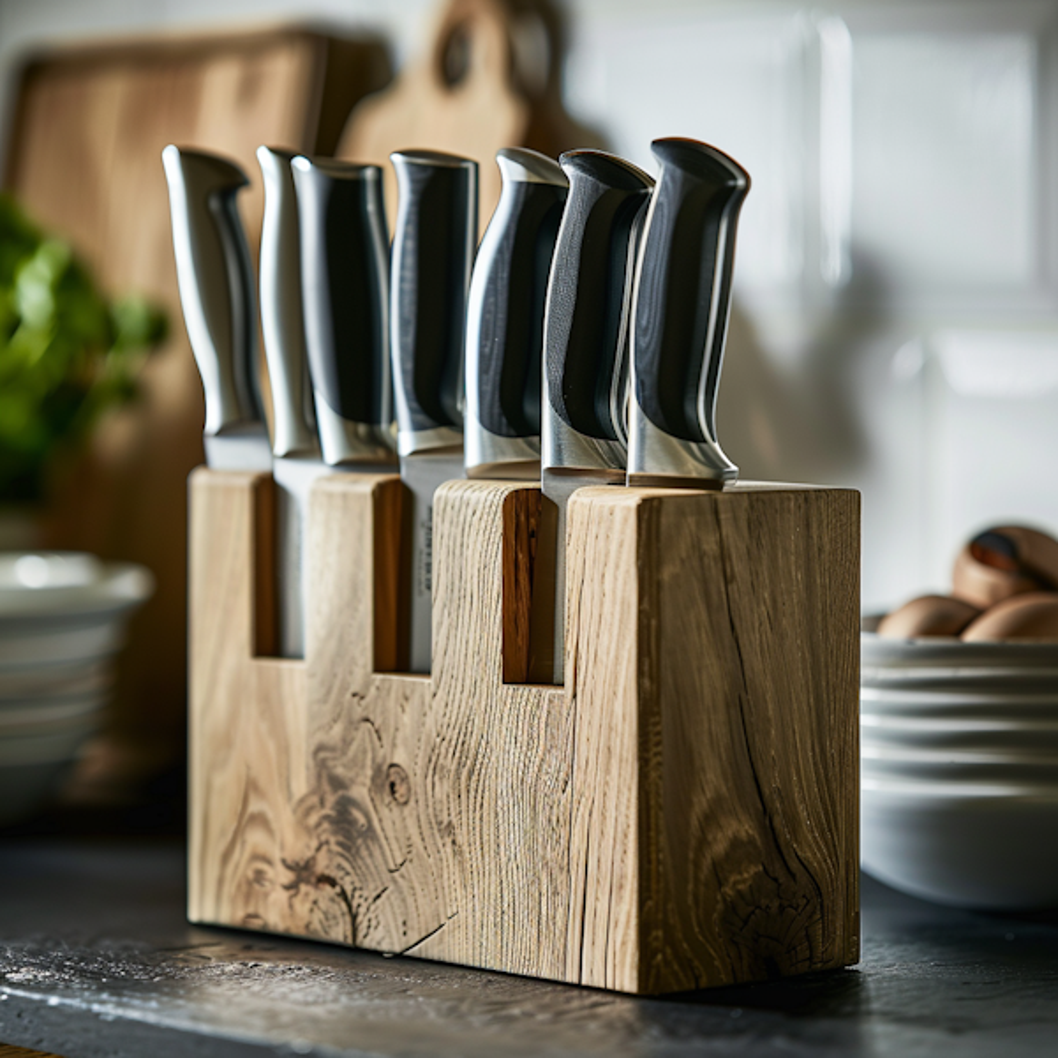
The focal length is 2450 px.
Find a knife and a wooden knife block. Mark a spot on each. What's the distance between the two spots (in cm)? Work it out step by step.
Knife: at (584, 367), depth ≈ 88.8 cm
Wooden knife block: at (522, 771), depth ≈ 90.1 cm
Difference in the image plane ≈ 15.0 cm
Depth difference = 90.1 - 88.8 = 1.3 cm
Total distance = sqrt(difference in the image plane^2 + depth difference^2) = sqrt(15.0^2 + 1.3^2) = 15.1 cm
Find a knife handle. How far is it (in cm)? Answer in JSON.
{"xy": [685, 312], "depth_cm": 86.8}
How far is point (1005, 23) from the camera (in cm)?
113.5
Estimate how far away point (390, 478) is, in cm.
94.7
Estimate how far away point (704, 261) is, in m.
0.865
